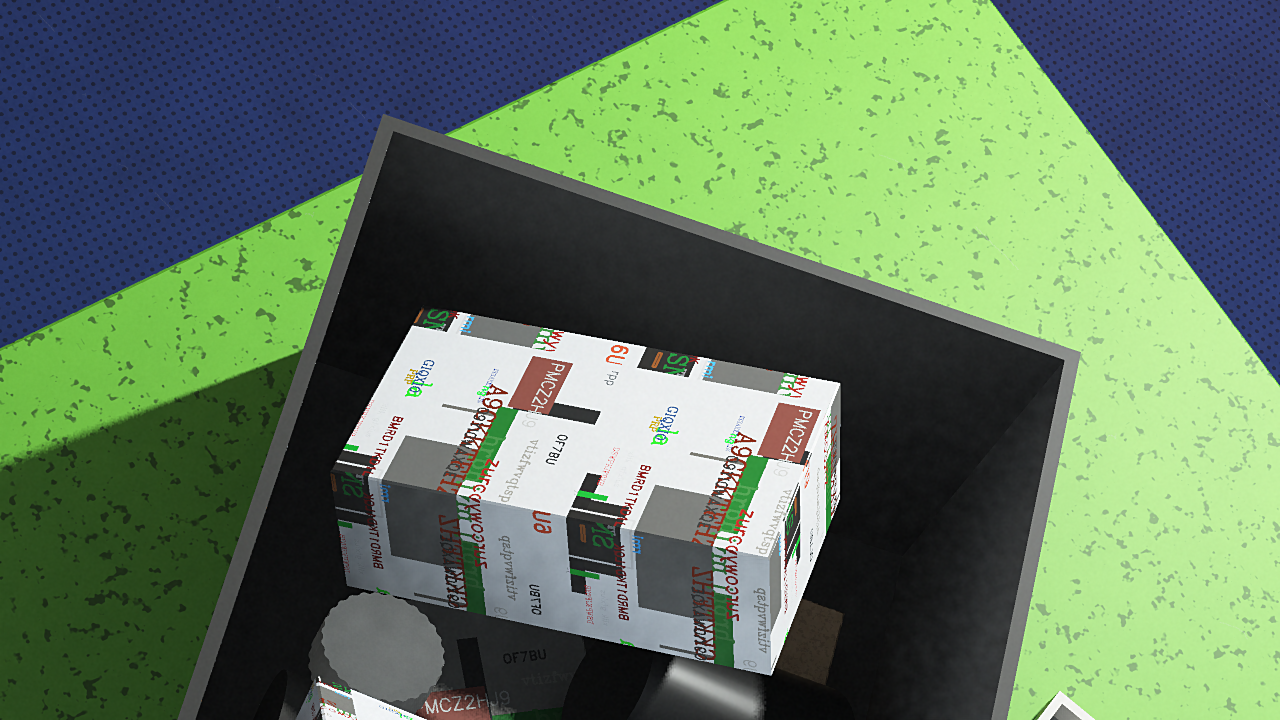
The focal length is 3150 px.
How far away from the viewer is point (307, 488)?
1418 millimetres

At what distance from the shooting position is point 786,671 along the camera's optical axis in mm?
1361

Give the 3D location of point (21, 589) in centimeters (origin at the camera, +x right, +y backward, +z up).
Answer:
(-26.9, -137.0, -10.0)

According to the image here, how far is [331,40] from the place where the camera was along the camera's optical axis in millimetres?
2491

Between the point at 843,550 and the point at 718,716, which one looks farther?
the point at 843,550

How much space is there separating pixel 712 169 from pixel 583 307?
0.727ft

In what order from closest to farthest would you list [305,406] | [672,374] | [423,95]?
[672,374]
[305,406]
[423,95]

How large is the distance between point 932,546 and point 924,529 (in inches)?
1.16

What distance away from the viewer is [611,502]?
1.201 meters

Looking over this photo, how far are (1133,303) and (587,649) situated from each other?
0.347m

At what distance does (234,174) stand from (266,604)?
1069mm

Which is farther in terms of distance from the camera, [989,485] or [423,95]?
[423,95]

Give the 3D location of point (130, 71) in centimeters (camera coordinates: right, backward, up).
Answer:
(-39.4, -243.7, 22.3)

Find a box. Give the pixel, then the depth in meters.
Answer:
(591,487), 1.207 meters

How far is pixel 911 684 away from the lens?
1.365m

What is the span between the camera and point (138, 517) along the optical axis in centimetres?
139.7

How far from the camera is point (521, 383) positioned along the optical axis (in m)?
1.252

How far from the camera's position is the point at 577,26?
8.367ft
